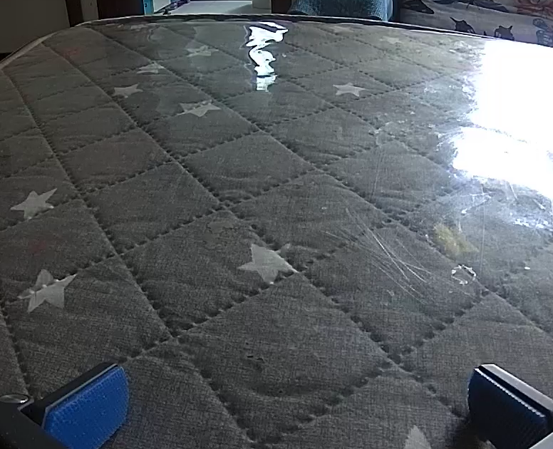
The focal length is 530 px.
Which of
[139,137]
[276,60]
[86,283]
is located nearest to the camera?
[86,283]

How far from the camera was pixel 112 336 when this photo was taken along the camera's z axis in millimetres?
173

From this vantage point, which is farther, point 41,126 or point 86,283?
point 41,126

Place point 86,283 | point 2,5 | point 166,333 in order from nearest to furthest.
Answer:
1. point 166,333
2. point 86,283
3. point 2,5

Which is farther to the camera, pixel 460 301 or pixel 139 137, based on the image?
pixel 139 137

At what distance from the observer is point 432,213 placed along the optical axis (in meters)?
0.228

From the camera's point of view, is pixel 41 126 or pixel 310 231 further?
pixel 41 126

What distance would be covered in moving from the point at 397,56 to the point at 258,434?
1.122 ft

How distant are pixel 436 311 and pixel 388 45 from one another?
309 mm

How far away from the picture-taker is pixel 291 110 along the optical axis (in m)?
0.318

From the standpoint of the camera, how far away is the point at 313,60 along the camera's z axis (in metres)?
0.394

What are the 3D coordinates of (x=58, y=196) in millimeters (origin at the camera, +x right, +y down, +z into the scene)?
(-108, -14, 247)

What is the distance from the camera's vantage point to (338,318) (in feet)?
0.586

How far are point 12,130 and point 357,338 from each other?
0.874 feet

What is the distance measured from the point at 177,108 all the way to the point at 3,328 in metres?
0.192

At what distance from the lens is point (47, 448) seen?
7.7 centimetres

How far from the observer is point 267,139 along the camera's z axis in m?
0.286

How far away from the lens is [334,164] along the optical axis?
0.262 meters

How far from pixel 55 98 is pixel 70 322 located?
9.25 inches

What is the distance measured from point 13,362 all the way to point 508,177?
0.241 meters

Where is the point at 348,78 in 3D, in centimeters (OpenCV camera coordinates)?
(5.0, -10.3, 36.1)

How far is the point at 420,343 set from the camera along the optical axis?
6.63 inches

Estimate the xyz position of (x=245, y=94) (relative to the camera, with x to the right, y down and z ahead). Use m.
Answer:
(-0.021, -0.085, 0.338)
